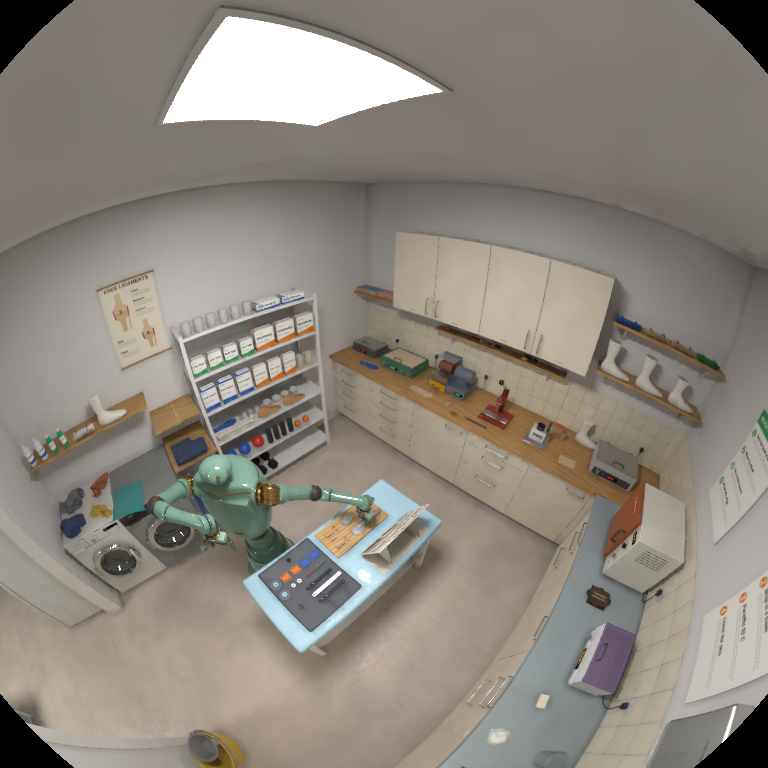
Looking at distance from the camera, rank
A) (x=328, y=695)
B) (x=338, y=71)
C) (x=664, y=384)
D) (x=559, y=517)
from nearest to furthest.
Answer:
1. (x=338, y=71)
2. (x=328, y=695)
3. (x=664, y=384)
4. (x=559, y=517)

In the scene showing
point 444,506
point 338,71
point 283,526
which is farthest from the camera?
point 444,506

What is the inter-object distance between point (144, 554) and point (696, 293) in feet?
15.296

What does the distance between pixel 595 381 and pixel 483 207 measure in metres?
1.704

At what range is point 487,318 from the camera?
7.046 ft

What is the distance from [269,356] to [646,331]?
3163mm

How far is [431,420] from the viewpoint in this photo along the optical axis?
2679mm

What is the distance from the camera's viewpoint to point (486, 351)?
264.5 cm

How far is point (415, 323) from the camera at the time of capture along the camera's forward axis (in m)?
3.099

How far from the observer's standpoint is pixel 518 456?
210.3 cm

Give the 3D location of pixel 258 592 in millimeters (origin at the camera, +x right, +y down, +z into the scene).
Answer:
(-701, 1164, 1272)

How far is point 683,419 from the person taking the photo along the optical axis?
58.66 inches

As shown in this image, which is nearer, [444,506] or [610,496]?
[610,496]

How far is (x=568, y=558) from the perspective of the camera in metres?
1.571

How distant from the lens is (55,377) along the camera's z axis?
1.203 metres

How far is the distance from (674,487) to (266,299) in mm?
3508

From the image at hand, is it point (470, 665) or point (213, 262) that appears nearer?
point (470, 665)

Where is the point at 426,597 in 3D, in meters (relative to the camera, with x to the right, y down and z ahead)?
(0.337, 1.693, 1.921)

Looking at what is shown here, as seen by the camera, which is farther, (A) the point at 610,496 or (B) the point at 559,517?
(B) the point at 559,517

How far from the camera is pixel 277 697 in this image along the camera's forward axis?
113.0 cm

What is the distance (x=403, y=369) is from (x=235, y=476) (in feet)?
6.558

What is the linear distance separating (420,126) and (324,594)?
2.160m

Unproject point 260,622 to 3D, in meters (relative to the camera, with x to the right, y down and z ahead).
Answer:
(-0.953, 1.840, 1.634)
